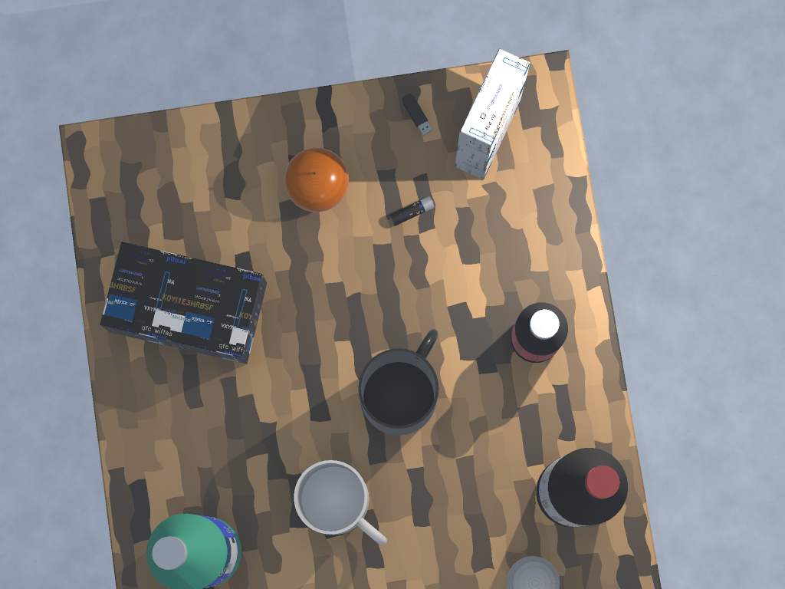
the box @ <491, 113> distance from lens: 172 cm
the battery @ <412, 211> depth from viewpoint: 186 cm
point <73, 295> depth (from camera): 281 cm
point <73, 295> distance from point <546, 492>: 133 cm
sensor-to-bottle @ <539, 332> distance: 173 cm
